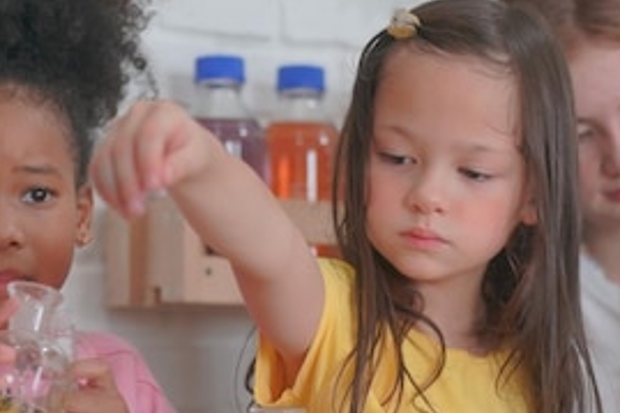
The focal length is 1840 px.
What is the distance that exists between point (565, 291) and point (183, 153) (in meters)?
0.70

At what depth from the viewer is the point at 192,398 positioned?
7.74 feet

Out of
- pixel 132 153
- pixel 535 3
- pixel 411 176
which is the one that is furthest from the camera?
pixel 535 3

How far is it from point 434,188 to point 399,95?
11 cm

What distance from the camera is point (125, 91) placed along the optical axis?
2.17 metres

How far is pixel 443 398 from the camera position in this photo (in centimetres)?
181

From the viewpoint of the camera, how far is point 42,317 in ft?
4.66

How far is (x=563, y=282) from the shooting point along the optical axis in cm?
190

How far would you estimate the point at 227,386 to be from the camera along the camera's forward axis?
2393 mm

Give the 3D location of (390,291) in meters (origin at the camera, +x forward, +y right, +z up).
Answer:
(1.83, 0.08, -0.09)

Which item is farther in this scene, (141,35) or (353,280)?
(141,35)

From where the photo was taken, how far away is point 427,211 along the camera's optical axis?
1.73m

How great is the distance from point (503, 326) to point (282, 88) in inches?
22.6

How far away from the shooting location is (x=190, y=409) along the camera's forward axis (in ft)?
7.72

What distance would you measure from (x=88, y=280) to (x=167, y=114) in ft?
3.31

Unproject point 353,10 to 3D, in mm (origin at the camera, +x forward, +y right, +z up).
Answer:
(2523, 60, 269)

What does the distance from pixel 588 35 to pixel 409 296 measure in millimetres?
525

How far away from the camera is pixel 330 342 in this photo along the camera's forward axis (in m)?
1.76

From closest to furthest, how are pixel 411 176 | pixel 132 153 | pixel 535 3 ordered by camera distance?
pixel 132 153, pixel 411 176, pixel 535 3

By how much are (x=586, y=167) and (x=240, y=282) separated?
68 centimetres

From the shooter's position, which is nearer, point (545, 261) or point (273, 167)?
point (545, 261)

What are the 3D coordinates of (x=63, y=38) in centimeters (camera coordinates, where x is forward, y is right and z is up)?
(195, -26, 18)

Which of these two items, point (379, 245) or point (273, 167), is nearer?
point (379, 245)
